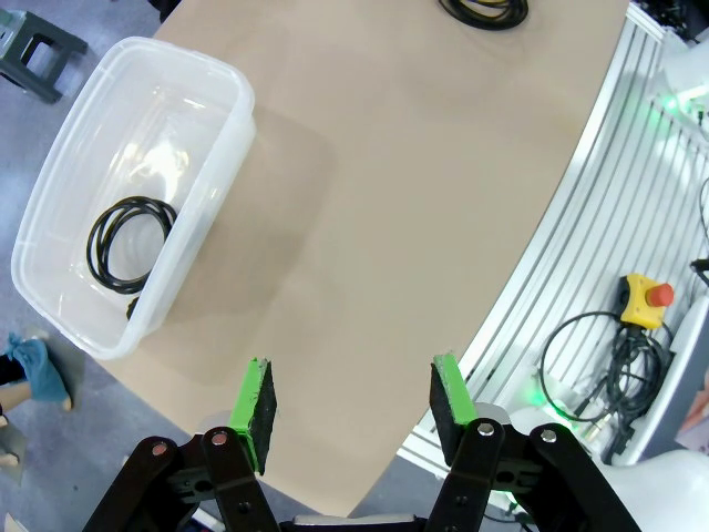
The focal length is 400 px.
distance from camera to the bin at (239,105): 357 mm
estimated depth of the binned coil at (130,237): 464 mm
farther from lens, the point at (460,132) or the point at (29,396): the point at (29,396)
